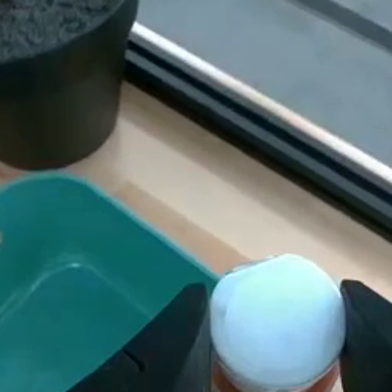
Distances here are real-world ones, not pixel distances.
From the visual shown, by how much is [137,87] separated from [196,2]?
1432 mm

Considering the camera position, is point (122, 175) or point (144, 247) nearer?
point (144, 247)

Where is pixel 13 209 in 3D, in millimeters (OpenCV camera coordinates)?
(-73, 6, 212)

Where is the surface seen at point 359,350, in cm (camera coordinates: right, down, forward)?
(2.9, 2.7, 8.7)

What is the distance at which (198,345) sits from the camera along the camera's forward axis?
0.08 meters

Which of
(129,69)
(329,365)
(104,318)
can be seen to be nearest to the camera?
(329,365)

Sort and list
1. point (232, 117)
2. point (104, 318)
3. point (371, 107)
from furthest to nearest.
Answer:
point (371, 107) → point (232, 117) → point (104, 318)

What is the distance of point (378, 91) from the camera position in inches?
58.20

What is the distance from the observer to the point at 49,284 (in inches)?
9.82

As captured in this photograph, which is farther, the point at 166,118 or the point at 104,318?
the point at 166,118

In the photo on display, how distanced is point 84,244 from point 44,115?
2.40 inches

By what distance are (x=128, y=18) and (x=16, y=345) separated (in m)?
0.15

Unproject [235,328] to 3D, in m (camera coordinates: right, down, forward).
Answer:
(0.007, 0.025, 0.095)

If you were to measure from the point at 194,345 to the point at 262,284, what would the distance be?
27 mm

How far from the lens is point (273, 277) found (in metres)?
0.10

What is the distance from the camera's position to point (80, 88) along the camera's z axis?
0.23 metres

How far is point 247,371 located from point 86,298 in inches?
6.63

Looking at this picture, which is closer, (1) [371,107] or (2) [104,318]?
(2) [104,318]

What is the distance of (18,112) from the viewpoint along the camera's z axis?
22.4 cm

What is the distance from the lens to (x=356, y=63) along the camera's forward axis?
60.22 inches

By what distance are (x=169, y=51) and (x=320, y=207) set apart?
132 mm

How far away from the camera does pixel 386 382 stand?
0.08 m

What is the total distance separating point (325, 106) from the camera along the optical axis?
144.5cm
